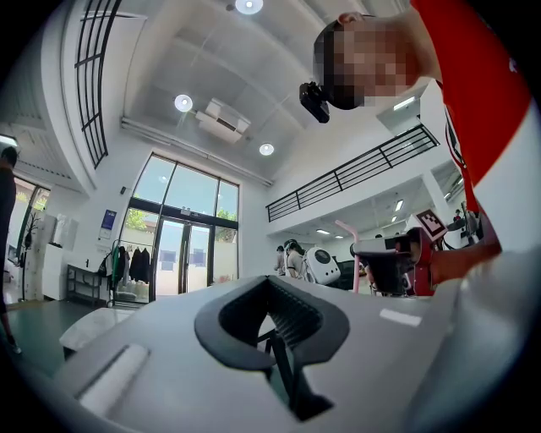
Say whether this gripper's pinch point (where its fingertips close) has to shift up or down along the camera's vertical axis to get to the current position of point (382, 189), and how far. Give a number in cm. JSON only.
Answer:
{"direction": "up", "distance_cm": 70.2}

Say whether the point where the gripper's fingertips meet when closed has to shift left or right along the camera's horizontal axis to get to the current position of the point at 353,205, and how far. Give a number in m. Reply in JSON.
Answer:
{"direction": "right", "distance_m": 2.405}

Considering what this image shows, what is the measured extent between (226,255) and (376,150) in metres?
5.735

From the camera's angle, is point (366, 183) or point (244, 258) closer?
point (366, 183)

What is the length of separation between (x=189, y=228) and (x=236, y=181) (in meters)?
2.660

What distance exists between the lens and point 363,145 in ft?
10.348

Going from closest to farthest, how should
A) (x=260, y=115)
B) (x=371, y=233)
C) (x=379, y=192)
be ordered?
(x=379, y=192)
(x=260, y=115)
(x=371, y=233)

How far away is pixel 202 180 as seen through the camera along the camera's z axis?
14.097 feet

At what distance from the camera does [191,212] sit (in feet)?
11.735

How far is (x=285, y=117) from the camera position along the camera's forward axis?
417.5cm

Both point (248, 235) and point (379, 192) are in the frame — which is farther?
point (248, 235)

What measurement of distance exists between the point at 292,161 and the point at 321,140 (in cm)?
147.5

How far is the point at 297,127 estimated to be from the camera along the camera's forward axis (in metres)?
4.522

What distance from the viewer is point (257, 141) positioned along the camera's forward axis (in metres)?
4.962

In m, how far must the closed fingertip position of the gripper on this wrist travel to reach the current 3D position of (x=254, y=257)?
4.640

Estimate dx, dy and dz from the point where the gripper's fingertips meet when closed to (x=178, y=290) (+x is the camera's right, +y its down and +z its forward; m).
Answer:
(-2.398, 1.971, 2.578)

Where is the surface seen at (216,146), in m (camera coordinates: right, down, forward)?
(-2.075, -2.725, 4.562)

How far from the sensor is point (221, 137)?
3826 millimetres

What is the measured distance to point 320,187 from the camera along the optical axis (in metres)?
4.122

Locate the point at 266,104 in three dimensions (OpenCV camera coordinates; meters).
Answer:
(-0.069, -3.885, 3.673)

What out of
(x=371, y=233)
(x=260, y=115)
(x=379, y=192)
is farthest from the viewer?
(x=371, y=233)

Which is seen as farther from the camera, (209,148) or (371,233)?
(371,233)

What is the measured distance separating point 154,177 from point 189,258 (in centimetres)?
267.4

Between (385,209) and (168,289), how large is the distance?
24.656 ft

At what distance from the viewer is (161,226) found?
9.435 ft

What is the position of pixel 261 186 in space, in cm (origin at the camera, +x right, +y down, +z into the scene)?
(-33.6, -134.2, 597.6)

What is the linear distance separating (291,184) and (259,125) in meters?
2.675
